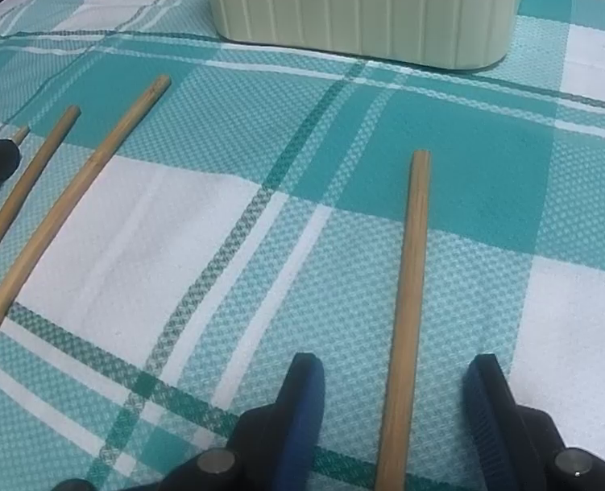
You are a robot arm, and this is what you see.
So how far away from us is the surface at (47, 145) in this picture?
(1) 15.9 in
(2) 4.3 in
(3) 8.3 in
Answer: 3
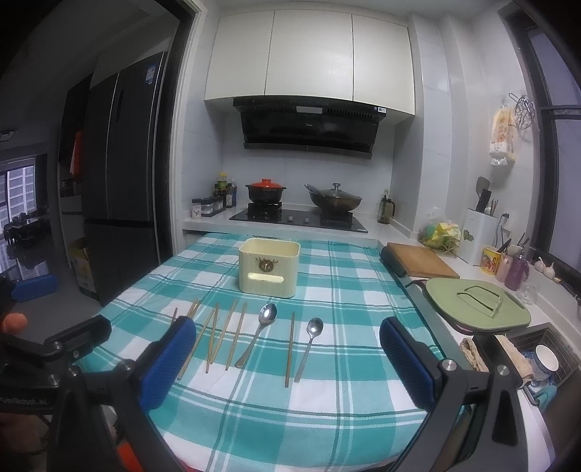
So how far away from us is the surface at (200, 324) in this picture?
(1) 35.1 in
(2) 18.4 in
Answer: 2
